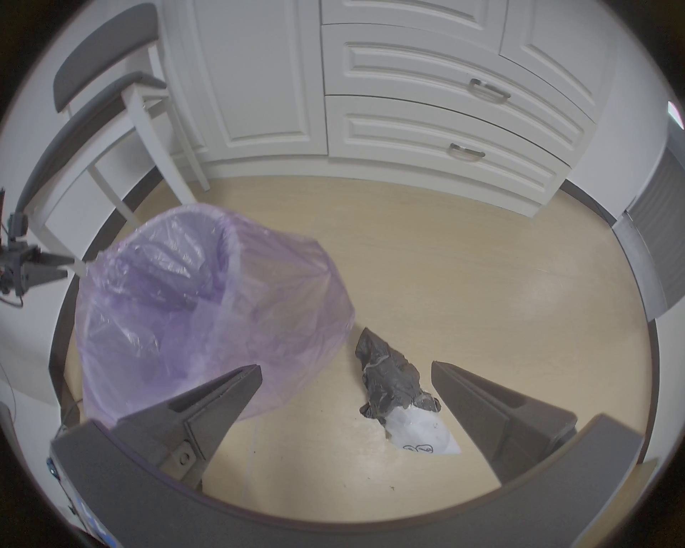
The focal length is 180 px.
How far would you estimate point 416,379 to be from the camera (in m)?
0.212

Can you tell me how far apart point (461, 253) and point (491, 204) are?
31.4cm

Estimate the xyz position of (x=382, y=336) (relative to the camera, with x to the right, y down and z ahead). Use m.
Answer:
(0.074, 0.114, 0.326)

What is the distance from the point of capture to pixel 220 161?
0.552 metres

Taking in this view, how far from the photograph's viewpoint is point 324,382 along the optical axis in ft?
0.949

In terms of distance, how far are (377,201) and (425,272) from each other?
0.259 meters

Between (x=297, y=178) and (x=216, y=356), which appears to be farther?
(x=297, y=178)

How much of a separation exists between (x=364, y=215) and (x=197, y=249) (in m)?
0.403

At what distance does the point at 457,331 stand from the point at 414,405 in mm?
188

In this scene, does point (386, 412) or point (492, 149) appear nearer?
point (386, 412)

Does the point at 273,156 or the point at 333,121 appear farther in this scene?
the point at 273,156

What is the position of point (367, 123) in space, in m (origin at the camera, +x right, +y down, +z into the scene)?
(0.066, -0.397, 0.403)

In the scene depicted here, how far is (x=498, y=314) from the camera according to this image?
337 millimetres

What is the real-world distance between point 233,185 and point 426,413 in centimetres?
83.6

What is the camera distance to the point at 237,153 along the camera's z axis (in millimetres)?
517

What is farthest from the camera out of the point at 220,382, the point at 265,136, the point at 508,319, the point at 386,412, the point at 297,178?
the point at 297,178

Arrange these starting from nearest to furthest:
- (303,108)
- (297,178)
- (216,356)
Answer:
(216,356) → (303,108) → (297,178)

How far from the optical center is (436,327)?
331 millimetres

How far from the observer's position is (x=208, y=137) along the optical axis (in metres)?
0.457

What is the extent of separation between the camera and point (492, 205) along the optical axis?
52.6cm

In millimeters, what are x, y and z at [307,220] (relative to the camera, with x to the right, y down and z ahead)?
(-93, -145, 480)

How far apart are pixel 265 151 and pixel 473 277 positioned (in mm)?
710

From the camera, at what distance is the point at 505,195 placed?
47.0cm
